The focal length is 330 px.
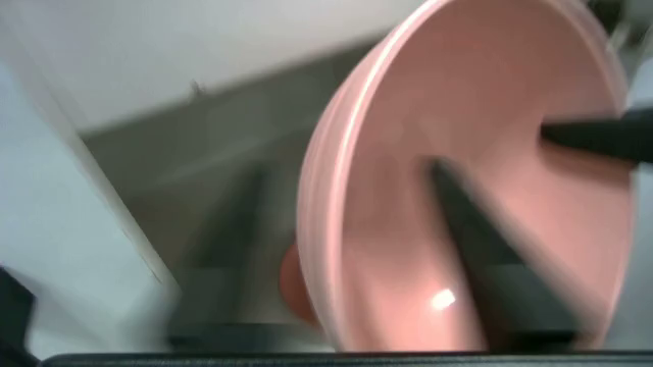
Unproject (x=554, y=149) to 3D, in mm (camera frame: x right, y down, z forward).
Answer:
(127, -22, 187)

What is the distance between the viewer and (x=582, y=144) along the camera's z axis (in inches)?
7.20

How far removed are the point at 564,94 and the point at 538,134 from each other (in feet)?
0.086

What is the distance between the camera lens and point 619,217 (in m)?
0.181

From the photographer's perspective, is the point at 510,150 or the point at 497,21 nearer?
the point at 497,21

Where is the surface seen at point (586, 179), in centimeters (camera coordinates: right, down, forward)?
(14.6, -0.5, 18.9)

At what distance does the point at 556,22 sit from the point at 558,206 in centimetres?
10.6

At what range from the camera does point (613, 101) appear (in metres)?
0.164

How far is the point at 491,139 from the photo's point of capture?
19.5cm

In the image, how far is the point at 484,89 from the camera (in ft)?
0.575

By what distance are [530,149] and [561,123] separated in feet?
0.067

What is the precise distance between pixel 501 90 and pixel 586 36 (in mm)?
40

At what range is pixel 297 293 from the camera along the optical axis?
39.0cm

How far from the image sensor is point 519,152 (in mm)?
196

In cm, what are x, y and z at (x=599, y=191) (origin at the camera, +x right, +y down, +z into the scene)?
(15.1, 0.1, 18.6)

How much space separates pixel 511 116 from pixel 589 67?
4.0 cm

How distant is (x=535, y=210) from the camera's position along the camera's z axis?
200 mm

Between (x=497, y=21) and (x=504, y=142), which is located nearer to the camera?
(x=497, y=21)

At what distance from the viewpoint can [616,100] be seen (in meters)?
0.164

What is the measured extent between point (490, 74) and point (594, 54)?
0.042 metres
